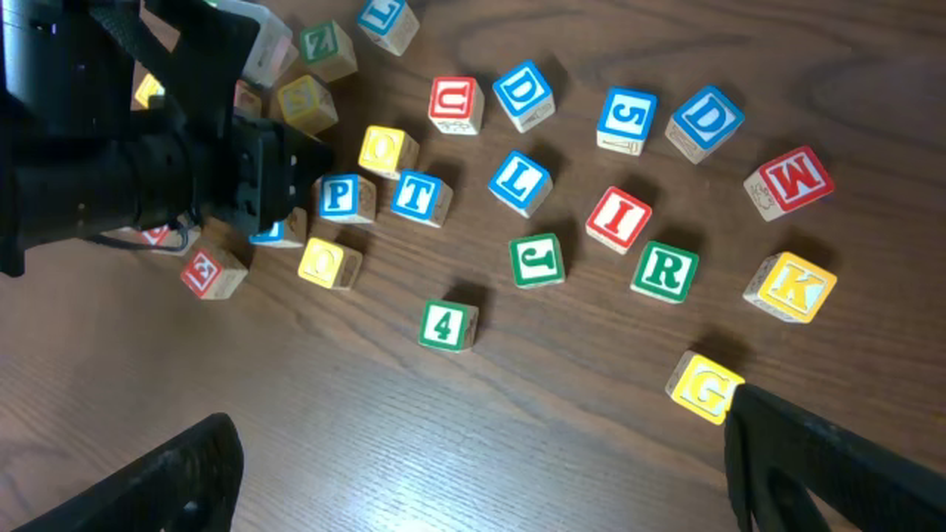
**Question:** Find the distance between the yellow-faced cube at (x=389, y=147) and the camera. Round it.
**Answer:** Roughly 34 cm.

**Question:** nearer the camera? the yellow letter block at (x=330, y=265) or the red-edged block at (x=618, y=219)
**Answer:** Pretty sure it's the red-edged block.

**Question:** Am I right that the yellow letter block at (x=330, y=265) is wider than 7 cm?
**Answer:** no

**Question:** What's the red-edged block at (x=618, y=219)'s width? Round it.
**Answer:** roughly 3 cm

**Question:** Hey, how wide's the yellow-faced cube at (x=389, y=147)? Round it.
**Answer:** It measures about 4 cm.

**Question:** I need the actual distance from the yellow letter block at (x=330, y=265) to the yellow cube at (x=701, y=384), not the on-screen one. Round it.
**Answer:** Somewhere around 25 cm.

